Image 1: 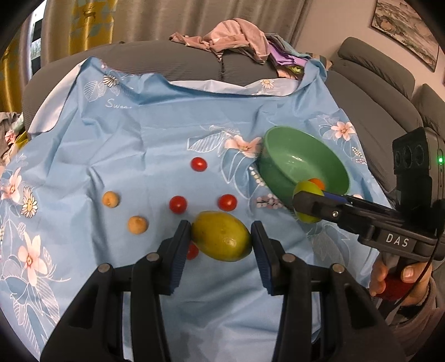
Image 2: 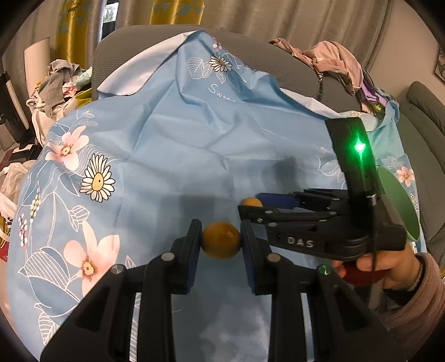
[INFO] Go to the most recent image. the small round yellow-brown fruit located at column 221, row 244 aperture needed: 2.5 cm.
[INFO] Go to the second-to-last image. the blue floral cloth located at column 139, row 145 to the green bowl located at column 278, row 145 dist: 29.8 cm.
